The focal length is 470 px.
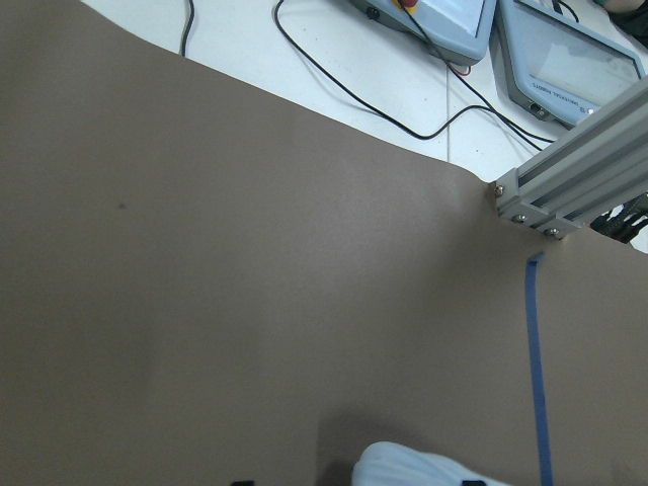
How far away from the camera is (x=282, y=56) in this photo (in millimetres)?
493

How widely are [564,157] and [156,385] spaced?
11.40 inches

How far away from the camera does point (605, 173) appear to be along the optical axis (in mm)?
306

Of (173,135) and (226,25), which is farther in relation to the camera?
(226,25)

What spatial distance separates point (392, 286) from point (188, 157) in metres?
0.145

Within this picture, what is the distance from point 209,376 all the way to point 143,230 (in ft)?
0.271

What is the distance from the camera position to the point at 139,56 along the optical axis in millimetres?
288

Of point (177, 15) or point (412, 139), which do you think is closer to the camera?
point (177, 15)

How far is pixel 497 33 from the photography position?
27.11 inches

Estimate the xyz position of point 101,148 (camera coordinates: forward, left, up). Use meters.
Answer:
(0.254, 0.120, 0.053)

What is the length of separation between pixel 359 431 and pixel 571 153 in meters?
0.227

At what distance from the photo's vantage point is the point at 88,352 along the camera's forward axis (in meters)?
0.211

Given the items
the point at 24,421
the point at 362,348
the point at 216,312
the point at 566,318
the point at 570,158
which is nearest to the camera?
the point at 24,421

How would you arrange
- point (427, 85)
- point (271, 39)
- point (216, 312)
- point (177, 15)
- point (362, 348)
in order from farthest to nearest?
point (427, 85), point (271, 39), point (177, 15), point (362, 348), point (216, 312)

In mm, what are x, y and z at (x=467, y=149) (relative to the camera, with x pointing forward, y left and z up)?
(557, -169, 114)

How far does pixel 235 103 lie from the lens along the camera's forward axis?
0.305 metres

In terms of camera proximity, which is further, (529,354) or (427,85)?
(427,85)

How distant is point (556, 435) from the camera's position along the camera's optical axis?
0.990 ft

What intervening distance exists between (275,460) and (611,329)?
286mm

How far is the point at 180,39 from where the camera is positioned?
1.455ft

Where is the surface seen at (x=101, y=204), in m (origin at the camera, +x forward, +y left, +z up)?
(0.241, 0.114, 0.021)

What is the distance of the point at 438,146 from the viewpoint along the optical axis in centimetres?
53.8

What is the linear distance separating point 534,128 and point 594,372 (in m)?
0.397
